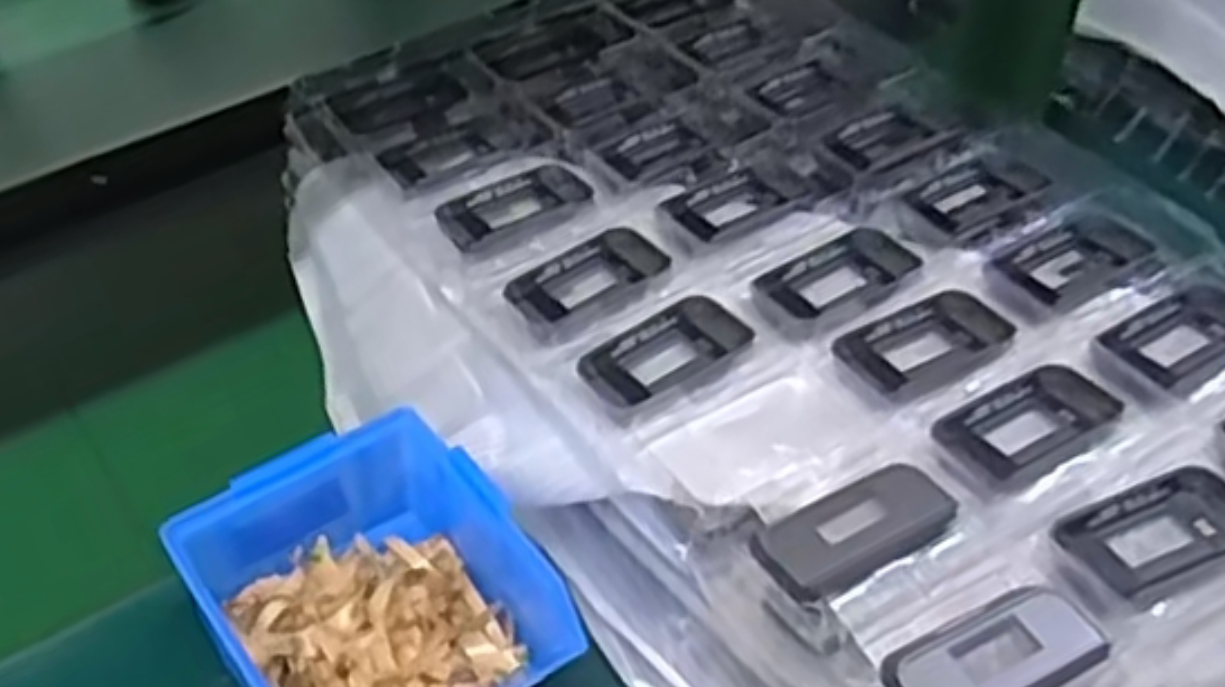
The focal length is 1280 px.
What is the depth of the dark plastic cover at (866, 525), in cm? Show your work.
Opposite edges: (769, 575), (943, 490)
Real span ≈ 7.2 cm
Apparent span = √((943 − 769)² + (575 − 490)²) = 194 px
Depth = focal length × real span / apparent span = 1280 × 7.2 / 194 = 47.5 cm
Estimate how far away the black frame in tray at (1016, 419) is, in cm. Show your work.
Opposite edges: (962, 463), (1099, 386)
Real span ≈ 6.3 cm
Apparent span = √((1099 − 962)² + (463 − 386)²) = 157 px
Depth = focal length × real span / apparent span = 1280 × 6.3 / 157 = 51.4 cm
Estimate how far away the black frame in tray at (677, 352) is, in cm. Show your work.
Opposite edges: (596, 392), (734, 314)
Real span ≈ 6.8 cm
Apparent span = √((734 − 596)² + (392 − 314)²) = 159 px
Depth = focal length × real span / apparent span = 1280 × 6.8 / 159 = 54.7 cm
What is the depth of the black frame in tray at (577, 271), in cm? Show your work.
Opposite edges: (522, 313), (655, 245)
Real span ≈ 6.8 cm
Apparent span = √((655 − 522)² + (313 − 245)²) = 149 px
Depth = focal length × real span / apparent span = 1280 × 6.8 / 149 = 58.4 cm
